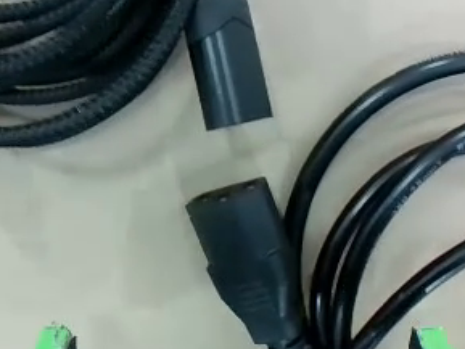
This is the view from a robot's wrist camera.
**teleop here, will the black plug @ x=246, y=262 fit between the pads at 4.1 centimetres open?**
yes

